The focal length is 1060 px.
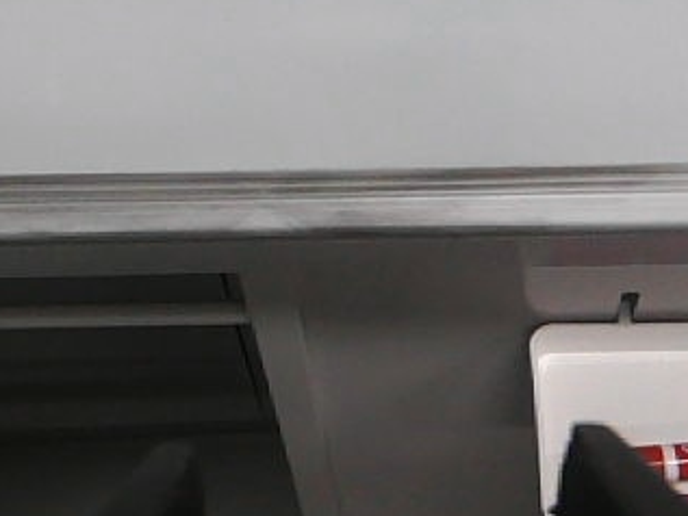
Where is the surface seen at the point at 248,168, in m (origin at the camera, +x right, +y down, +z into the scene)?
(-0.027, -0.026, 0.307)

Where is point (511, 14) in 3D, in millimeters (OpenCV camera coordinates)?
(44, -65, 278)

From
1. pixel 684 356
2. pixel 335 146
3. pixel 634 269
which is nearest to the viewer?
pixel 335 146

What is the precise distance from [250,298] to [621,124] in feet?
0.533

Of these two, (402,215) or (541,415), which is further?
(541,415)

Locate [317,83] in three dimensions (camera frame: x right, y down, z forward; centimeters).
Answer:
(-0.7, -4.8, 29.2)

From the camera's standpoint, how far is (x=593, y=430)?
0.114 metres

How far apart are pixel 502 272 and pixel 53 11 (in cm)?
19.0

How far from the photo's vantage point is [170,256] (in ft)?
1.086

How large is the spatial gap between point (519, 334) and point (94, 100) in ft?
0.694

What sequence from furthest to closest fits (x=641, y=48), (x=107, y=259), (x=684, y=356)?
1. (x=684, y=356)
2. (x=107, y=259)
3. (x=641, y=48)

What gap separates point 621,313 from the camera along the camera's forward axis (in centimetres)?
42.5

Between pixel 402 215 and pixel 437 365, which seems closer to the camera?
pixel 402 215

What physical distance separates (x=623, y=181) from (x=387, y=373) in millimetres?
185

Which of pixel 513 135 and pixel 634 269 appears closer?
pixel 513 135

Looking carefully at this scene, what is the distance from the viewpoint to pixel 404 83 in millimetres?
291

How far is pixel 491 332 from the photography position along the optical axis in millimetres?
434

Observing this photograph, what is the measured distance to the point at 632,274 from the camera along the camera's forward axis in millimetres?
400

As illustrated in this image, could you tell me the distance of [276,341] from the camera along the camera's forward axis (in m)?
0.426

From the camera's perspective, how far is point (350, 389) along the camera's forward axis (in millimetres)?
467

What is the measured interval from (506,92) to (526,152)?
2.0cm

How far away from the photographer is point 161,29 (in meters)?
0.287

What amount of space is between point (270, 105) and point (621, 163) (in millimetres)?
101
